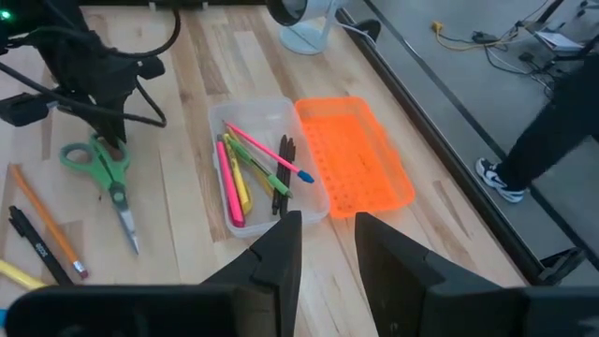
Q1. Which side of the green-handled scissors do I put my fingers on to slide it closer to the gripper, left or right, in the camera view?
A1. Left.

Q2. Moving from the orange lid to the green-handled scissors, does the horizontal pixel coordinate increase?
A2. No.

